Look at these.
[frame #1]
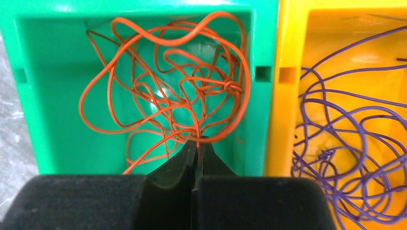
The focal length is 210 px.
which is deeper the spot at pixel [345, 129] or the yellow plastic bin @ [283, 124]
the spot at pixel [345, 129]
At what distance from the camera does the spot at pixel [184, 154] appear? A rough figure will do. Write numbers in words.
ten centimetres
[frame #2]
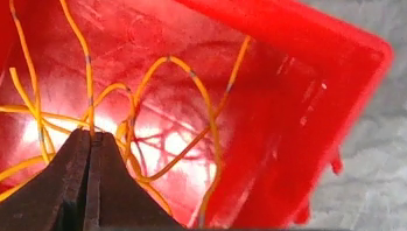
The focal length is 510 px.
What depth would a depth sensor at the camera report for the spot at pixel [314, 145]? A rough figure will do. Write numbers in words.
eleven centimetres
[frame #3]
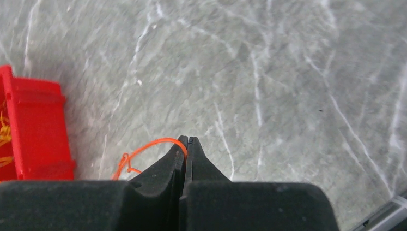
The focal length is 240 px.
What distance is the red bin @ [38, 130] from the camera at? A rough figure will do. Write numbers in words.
twenty-seven centimetres
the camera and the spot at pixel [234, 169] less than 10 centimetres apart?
no
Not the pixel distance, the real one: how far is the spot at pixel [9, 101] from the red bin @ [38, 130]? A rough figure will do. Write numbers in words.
four centimetres
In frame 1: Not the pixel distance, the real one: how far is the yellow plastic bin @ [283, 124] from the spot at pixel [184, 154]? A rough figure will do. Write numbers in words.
five centimetres
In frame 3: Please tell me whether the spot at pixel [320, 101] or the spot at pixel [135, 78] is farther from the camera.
the spot at pixel [135, 78]
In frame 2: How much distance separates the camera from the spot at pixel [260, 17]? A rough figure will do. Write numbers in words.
ten centimetres
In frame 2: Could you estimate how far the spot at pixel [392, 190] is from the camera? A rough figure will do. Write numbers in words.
nineteen centimetres
